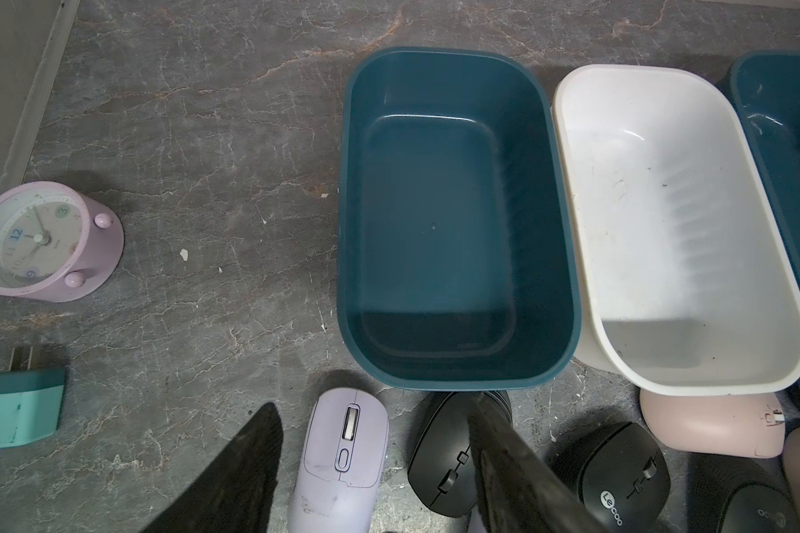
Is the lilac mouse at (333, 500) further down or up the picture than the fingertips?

down

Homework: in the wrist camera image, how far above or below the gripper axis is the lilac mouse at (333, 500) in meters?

down: 0.130 m

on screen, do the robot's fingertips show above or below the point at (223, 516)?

above

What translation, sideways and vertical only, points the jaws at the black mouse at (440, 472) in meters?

right: 0.045 m, down: 0.135 m

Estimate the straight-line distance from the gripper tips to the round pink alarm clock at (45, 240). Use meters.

about 0.293 m

